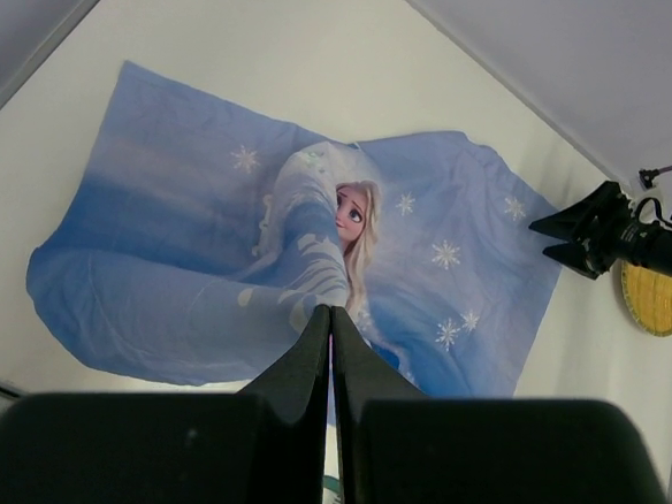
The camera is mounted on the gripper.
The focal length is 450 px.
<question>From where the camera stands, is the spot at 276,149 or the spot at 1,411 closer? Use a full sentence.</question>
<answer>The spot at 276,149 and the spot at 1,411 differ in depth, and the closer of them is the spot at 1,411.</answer>
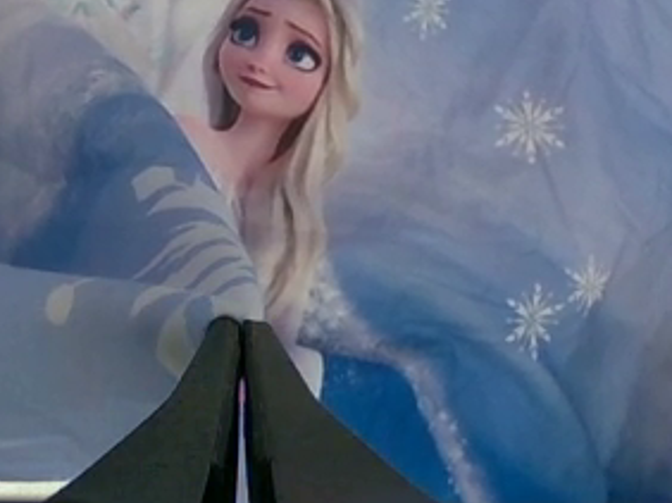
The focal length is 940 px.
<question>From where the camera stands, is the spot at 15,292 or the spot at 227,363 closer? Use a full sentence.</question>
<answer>The spot at 15,292 and the spot at 227,363 differ in depth, and the closer of them is the spot at 227,363.</answer>
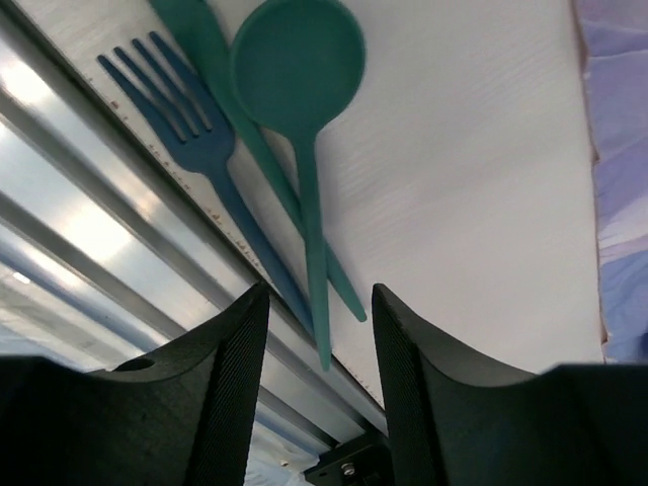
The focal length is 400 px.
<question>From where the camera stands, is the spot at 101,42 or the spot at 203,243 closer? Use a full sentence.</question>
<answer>The spot at 101,42 and the spot at 203,243 differ in depth, and the closer of them is the spot at 101,42.</answer>
